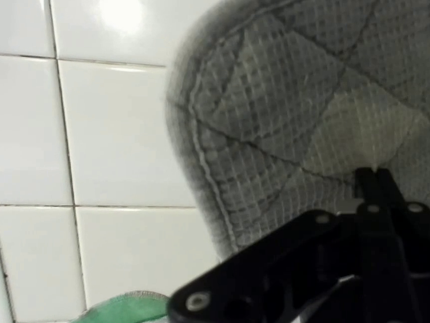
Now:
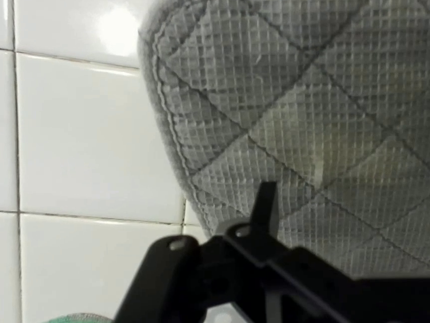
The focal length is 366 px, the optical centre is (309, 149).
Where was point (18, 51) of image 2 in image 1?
[59, 58]
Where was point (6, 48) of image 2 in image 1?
[49, 56]
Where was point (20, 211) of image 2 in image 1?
[75, 205]
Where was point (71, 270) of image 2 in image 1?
[124, 254]
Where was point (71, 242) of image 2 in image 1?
[122, 229]
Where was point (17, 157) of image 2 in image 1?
[67, 156]
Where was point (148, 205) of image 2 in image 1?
[189, 192]
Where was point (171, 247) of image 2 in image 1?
on the gripper
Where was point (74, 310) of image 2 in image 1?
[130, 288]
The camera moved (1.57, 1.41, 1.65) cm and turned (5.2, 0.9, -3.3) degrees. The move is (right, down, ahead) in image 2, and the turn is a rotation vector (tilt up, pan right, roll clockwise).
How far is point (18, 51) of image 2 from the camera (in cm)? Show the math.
Match in image 1: (59, 58)
Lens distortion: small
With the camera's turn undone = (59, 58) rotated by (-5.2, -0.9, 3.3) degrees = (60, 78)
Shift in x = 60 - 18 = 42 px
Pixels from centre = 60 - 309 = -249 px
Depth = (focal length × move right - pixels from centre × move ahead) / shift = (366 × 1.57 - (-249) × 1.65) / 42 = (574.62 - (-410.85)) / 42 = 985.47 / 42 = 23.5 cm
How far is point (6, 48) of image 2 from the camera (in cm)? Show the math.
Match in image 1: (49, 56)
Lens distortion: small
With the camera's turn undone = (49, 56) rotated by (-5.2, -0.9, 3.3) degrees = (51, 75)
Shift in x = 51 - 6 = 45 px
Pixels from centre = 51 - 309 = -258 px
Depth = (focal length × move right - pixels from centre × move ahead) / shift = (366 × 1.57 - (-258) × 1.65) / 45 = (574.62 - (-425.7)) / 45 = 1000.32 / 45 = 22.2 cm
